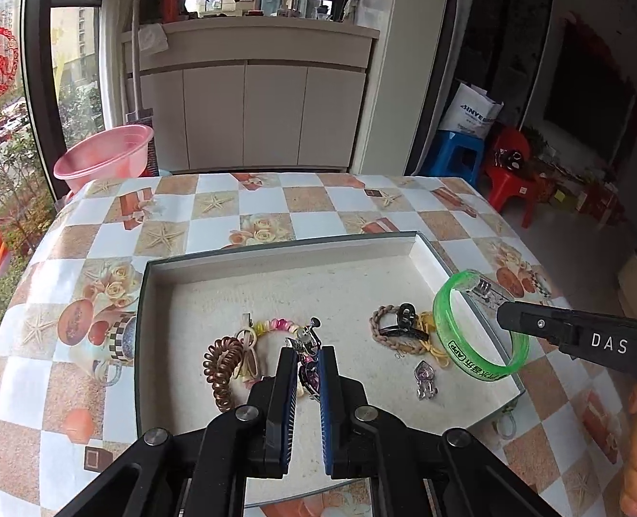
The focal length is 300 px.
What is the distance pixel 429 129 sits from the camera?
1.366 metres

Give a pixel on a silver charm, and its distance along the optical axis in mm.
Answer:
(425, 378), 219 mm

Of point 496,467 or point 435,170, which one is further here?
point 435,170

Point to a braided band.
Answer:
(376, 326)

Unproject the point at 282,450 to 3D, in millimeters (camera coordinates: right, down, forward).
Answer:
(-9, 51, 67)

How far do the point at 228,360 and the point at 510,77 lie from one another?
233.4 cm

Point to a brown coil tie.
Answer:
(221,366)

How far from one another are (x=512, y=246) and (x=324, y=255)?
316 millimetres

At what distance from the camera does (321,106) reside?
133.0 centimetres

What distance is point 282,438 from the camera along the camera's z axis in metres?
0.069

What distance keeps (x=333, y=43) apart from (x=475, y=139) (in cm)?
94.6

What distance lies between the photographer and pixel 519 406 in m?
0.211

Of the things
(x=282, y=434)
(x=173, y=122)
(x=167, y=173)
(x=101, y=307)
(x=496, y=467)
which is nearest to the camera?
(x=496, y=467)

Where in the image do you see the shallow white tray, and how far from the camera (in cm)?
[190, 335], 22.8 cm

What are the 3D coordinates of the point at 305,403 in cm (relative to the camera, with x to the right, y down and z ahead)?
(-0.9, 10.6, 19.9)

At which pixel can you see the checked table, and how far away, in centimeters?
[65, 383], 16.1 centimeters

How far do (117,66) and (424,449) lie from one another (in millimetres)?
1571

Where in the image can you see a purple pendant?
[308, 374]

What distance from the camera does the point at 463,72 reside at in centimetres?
141.4

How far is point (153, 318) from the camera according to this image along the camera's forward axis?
22.3 centimetres

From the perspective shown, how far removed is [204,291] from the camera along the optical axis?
0.265m

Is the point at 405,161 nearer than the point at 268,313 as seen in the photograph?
No

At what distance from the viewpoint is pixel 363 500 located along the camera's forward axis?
0.151m
